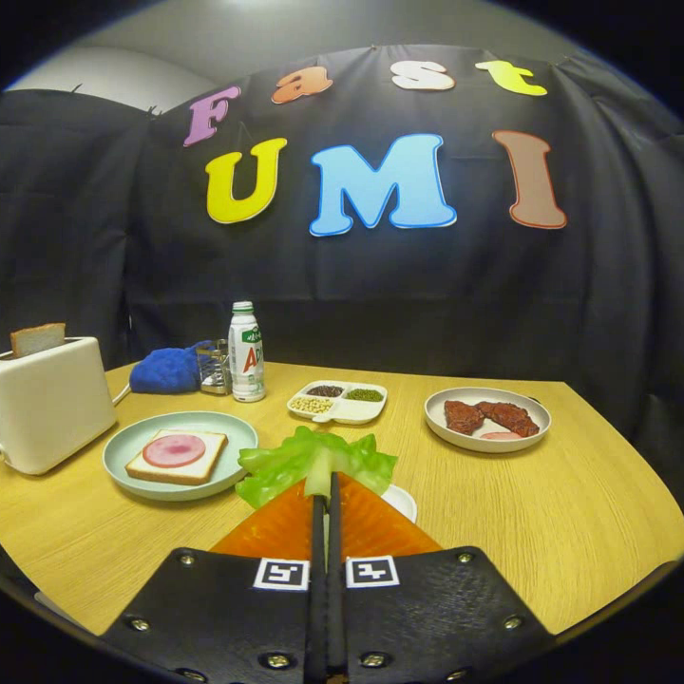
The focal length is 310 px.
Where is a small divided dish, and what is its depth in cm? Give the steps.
Position in the image: (351, 411)
Endpoints: (290, 399), (384, 405)
Size in the image = sqrt((384 - 290)**2 + (405 - 399)**2) = 94 px
Actual size ~ 16.6 cm
Depth = focal length * actual size / size in the image = 310 * 16.6 / 94 = 54.7 cm
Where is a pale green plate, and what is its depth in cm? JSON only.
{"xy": [203, 421], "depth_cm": 44.3}
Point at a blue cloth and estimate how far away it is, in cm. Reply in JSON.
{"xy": [165, 371], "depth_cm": 58.8}
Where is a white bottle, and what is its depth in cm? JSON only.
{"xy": [246, 359], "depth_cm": 54.8}
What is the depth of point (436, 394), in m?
0.51
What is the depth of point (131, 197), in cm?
94.4
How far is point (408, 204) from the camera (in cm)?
61.3
